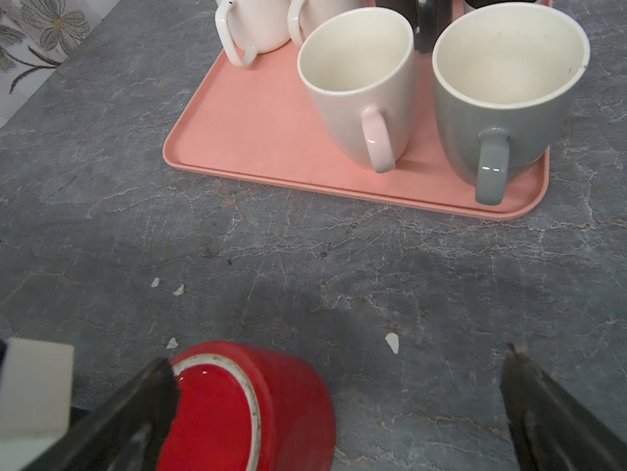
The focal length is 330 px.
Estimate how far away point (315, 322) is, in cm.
24.6
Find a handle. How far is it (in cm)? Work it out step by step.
Location: (371, 118)
Edges: (369, 107), (385, 171)
Apparent size = √((385 - 369)² + (171 - 107)²) = 66 px
Real size ≈ 4.0 cm
Depth = focal length · real size / apparent size = 330 · 4.0 / 66 = 20.0 cm
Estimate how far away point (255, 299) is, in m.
0.268
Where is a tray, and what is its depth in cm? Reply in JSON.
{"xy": [249, 132], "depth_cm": 36.3}
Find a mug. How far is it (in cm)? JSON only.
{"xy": [355, 53], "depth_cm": 26.0}
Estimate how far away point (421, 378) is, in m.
0.212
